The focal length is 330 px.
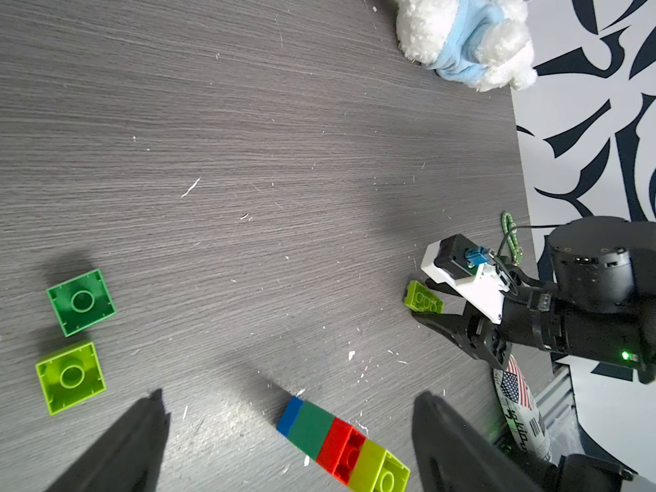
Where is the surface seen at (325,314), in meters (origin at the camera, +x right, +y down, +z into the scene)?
(-0.005, 0.068, 0.356)

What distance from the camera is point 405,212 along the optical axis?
456mm

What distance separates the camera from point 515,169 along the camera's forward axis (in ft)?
2.249

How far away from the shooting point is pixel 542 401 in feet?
2.173

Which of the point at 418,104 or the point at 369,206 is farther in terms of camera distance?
the point at 418,104

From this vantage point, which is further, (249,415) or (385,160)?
(385,160)

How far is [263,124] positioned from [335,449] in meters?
0.273

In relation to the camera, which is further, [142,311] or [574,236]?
[574,236]

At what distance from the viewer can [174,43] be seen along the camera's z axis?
26.4 cm

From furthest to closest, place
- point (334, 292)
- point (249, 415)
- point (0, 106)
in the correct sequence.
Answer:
point (334, 292), point (249, 415), point (0, 106)

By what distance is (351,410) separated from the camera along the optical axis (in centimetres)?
37.1

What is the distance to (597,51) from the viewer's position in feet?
2.199

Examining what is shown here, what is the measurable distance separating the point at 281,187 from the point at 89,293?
0.628 ft

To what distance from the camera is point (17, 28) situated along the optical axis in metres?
0.193

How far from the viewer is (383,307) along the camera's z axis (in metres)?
0.415

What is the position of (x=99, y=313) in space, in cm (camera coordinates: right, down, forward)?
(-15.5, 4.3, 20.3)

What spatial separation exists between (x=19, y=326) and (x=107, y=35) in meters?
0.212

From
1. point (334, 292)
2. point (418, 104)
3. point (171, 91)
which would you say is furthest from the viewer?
point (418, 104)

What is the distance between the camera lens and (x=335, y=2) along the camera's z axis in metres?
0.399

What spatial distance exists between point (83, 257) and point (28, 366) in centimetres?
7.3

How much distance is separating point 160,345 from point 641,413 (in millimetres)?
854

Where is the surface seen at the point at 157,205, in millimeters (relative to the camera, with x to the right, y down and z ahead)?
(-139, -31, 249)

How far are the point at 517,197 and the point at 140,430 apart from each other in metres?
0.738
